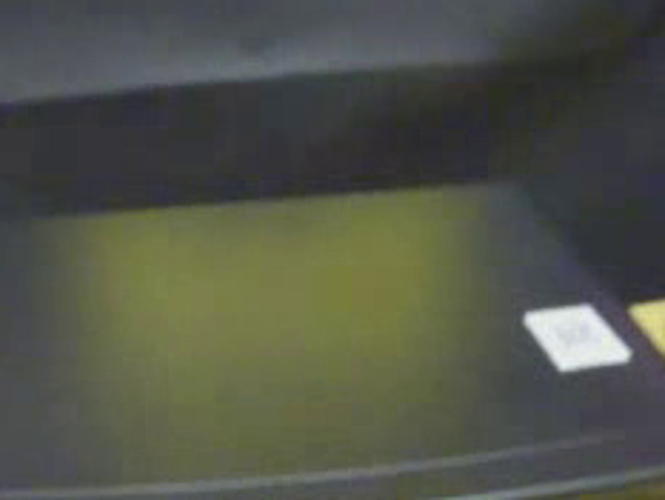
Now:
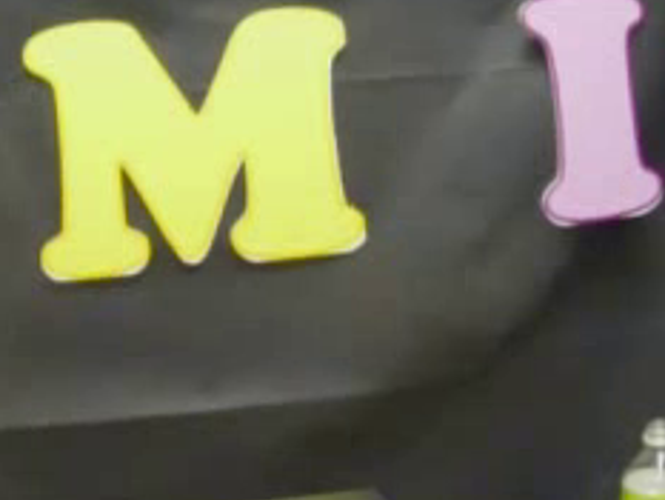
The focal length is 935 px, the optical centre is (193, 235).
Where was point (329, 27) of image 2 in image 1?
out of view
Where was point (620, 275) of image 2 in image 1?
out of view
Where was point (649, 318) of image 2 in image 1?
out of view
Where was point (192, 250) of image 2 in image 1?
out of view
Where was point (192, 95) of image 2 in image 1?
out of view
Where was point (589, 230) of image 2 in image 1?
out of view
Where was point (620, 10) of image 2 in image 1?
out of view
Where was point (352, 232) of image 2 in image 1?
out of view
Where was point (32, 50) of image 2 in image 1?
out of view
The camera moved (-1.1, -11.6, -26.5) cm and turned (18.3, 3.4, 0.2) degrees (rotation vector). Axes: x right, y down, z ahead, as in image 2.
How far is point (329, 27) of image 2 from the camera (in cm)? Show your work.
Same point in image 1: out of view, so can't triangulate
Estimated depth ≈ 98.4 cm
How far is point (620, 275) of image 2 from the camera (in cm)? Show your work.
Same point in image 1: out of view, so can't triangulate
Estimated depth ≈ 100.6 cm
